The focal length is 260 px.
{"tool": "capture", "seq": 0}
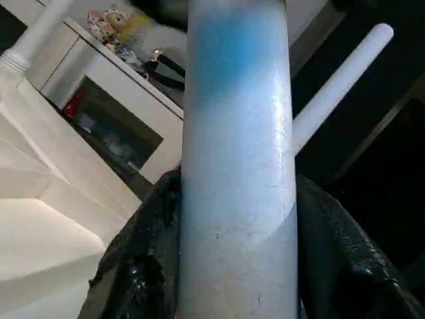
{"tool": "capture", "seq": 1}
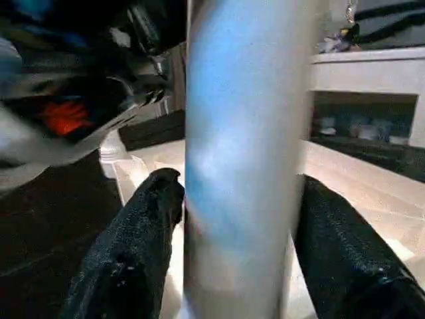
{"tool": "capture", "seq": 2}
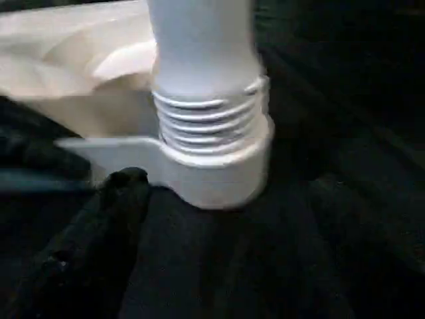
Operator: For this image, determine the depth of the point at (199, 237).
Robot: Approx. 0.130 m.
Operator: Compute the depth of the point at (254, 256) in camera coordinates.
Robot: Approx. 0.120 m.
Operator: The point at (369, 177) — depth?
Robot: Approx. 0.148 m.
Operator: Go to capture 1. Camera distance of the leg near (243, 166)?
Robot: Approx. 0.081 m.
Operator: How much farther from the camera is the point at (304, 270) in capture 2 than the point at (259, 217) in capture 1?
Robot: 0.031 m.
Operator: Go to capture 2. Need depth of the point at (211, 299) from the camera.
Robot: Approx. 0.108 m.
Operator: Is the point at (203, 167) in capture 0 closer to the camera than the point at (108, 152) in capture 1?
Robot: Yes.
